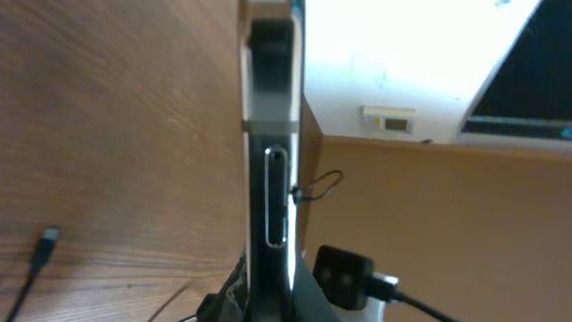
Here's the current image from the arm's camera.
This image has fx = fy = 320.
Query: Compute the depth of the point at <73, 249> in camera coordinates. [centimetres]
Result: 25
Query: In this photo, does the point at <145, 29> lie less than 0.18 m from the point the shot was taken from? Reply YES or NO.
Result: NO
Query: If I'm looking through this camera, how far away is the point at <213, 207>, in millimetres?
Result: 443
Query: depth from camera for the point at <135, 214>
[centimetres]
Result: 31
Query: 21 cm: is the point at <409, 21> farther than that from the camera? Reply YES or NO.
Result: YES
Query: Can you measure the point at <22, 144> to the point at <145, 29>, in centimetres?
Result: 15
